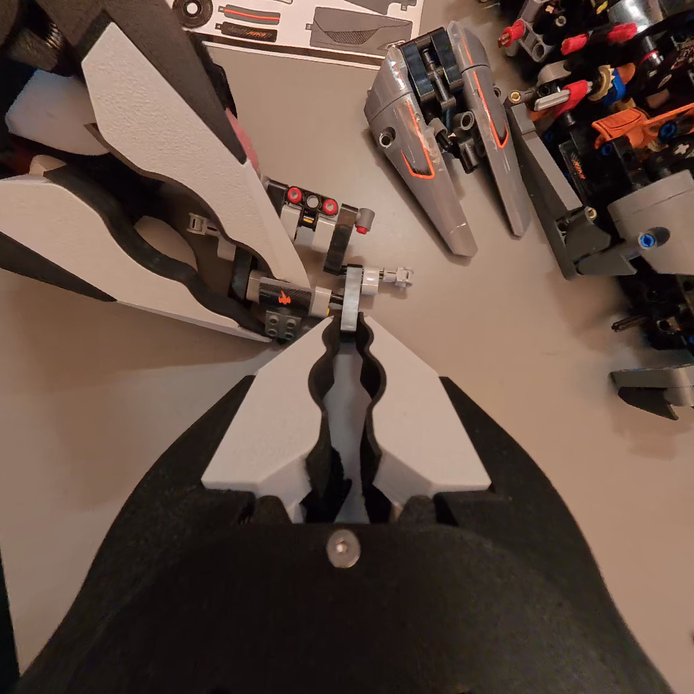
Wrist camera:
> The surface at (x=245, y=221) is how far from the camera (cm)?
Roughly 10.9 cm from the viewpoint.
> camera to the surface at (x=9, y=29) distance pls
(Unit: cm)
6.8 cm or so.
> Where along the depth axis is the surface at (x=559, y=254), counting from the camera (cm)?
Approximately 15.5 cm.
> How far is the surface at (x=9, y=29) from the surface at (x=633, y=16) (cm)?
Somewhere around 21.7 cm.
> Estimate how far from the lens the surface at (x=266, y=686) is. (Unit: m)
Roughly 0.036 m from the viewpoint.
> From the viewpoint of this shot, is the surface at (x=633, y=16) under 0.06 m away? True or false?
False
